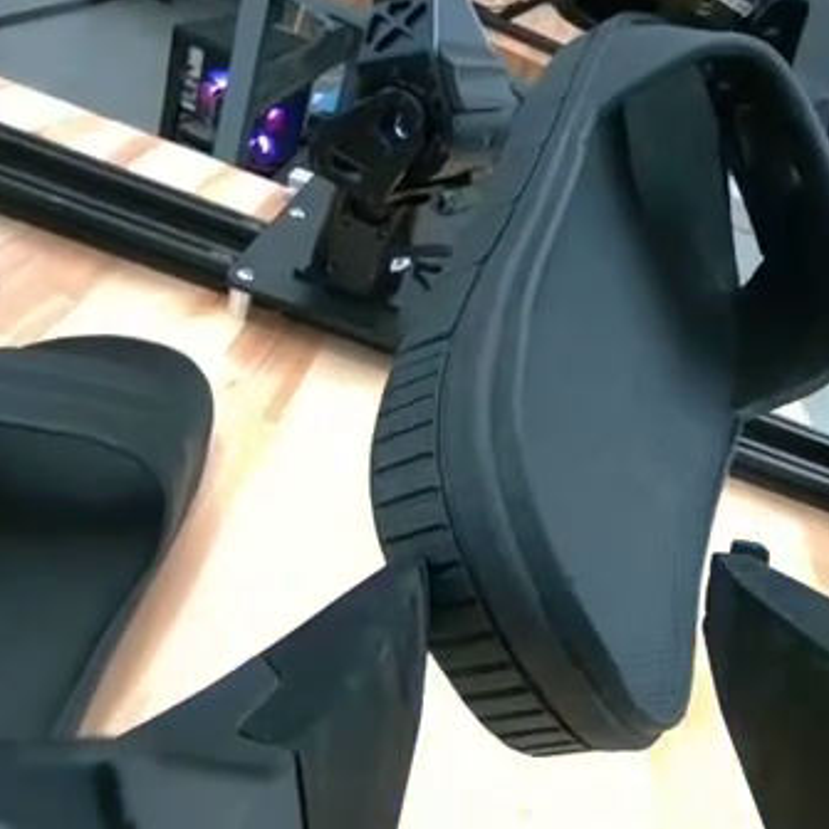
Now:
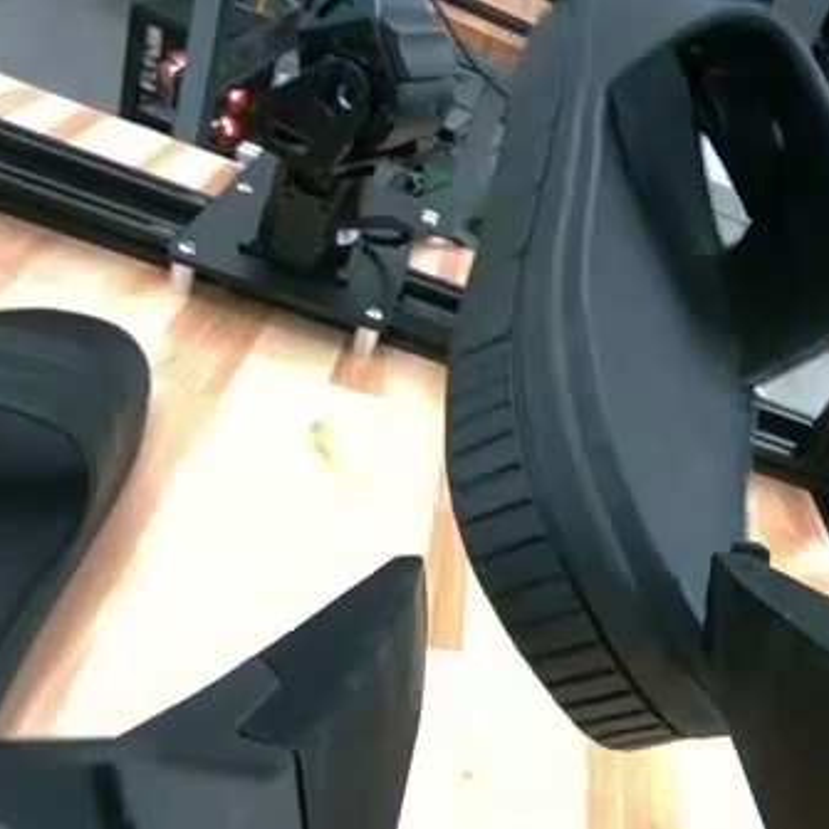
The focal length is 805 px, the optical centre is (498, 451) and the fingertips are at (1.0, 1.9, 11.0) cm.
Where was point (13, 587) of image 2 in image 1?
[94, 614]
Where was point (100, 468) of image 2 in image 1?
[174, 495]
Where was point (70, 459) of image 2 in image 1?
[145, 486]
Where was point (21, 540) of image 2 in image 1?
[100, 567]
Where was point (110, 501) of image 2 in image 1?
[178, 526]
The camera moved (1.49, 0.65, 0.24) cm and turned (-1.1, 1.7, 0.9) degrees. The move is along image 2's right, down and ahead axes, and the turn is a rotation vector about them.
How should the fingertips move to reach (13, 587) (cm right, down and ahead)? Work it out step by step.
In image 1: (94, 614)
Lens distortion: small
With the camera's turn undone = (94, 614) rotated by (1.1, -1.7, -0.9) degrees = (68, 607)
Parallax in x = 68 - 13 = 55 px
Pixels from centre = 68 - 498 = -430 px
Depth = (focal length × move right - pixels from centre × move ahead) / parallax = (805 × 1.49 - (-430) × 0.24) / 55 = (1199.45 - (-103.2)) / 55 = 1302.65 / 55 = 23.7 cm
Right of the camera ≈ -14.5 cm
Down from the camera ≈ 4.0 cm
From the fingertips = (right, down, depth) - fingertips = (-14.5, 4.0, 23.7) - (1.0, 1.9, 11.0) = (-15.5, 2.1, 12.7) cm
Between the fingers? no
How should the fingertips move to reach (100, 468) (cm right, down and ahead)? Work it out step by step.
In image 1: (174, 495)
Lens distortion: small
With the camera's turn undone = (174, 495) rotated by (1.1, -1.7, -0.9) degrees = (147, 485)
Parallax in x = 147 - 100 = 47 px
Pixels from centre = 147 - 498 = -351 px
Depth = (focal length × move right - pixels from centre × move ahead) / parallax = (805 × 1.49 - (-351) × 0.24) / 47 = (1199.45 - (-84.24)) / 47 = 1283.69 / 47 = 27.3 cm
Right of the camera ≈ -13.6 cm
Down from the camera ≈ 0.6 cm
From the fingertips = (right, down, depth) - fingertips = (-13.6, 0.6, 27.3) - (1.0, 1.9, 11.0) = (-14.6, -1.3, 16.3) cm
Between the fingers? no
